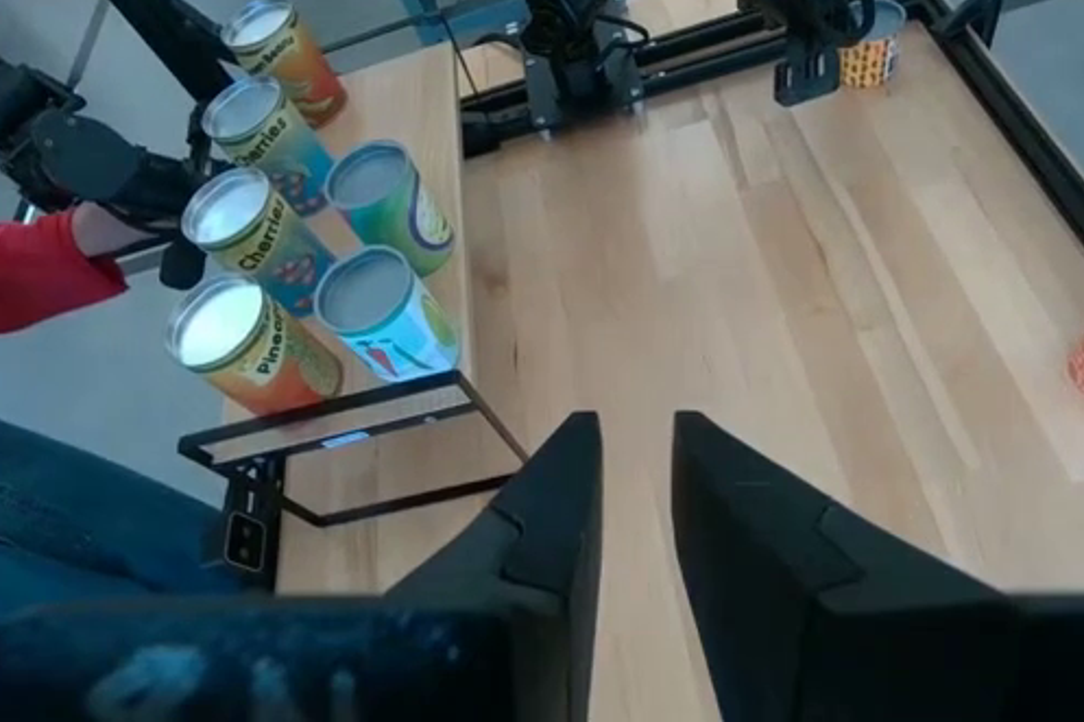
Measuring distance in pixels from the image's bottom edge, which of the green-labelled can at <374, 304> or the orange pineapple can at <267, 35> is closer?

the green-labelled can

Reading the photo as a north-up map, which of the orange pineapple can at <267, 35> or the green can at <378, 197> would you reach first when walking in from its northern edge?

the orange pineapple can

